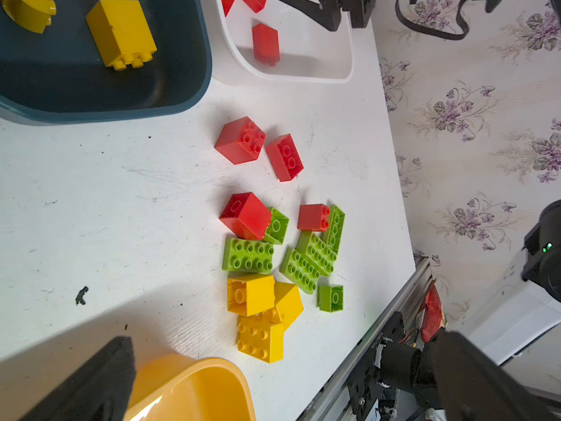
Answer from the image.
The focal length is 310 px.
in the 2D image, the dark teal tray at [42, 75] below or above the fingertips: Above
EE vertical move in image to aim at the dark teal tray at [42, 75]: Up
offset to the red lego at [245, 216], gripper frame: 44 mm left, 92 mm down and 203 mm forward
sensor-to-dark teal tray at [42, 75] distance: 226 mm
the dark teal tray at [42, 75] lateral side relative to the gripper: Left
